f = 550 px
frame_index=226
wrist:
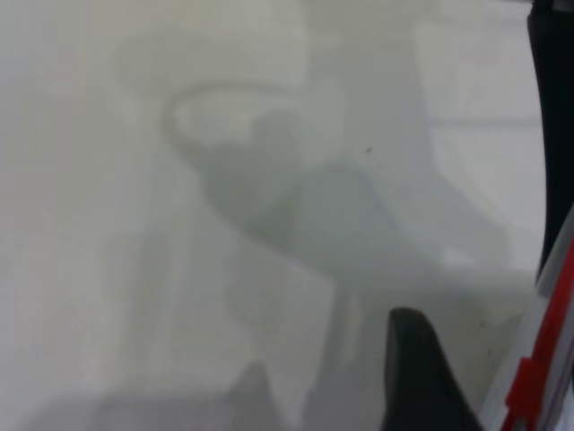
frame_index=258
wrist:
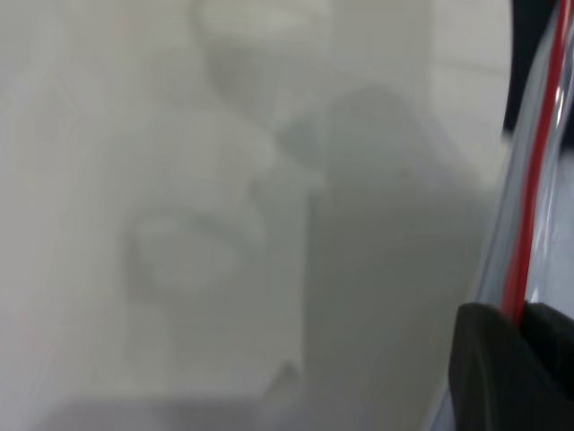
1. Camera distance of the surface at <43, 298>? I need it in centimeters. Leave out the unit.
23.1
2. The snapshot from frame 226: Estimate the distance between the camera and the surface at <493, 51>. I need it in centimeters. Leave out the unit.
33.4
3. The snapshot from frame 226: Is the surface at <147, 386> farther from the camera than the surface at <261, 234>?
no
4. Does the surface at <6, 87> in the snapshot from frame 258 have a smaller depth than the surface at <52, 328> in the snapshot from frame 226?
no
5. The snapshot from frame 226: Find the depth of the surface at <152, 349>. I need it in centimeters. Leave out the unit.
22.3
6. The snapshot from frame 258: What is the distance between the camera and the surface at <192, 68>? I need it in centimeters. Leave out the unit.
28.5
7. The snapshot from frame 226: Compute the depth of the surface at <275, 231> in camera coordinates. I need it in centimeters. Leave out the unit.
25.5
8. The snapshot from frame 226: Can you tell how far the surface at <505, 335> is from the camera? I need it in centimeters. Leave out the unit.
26.0
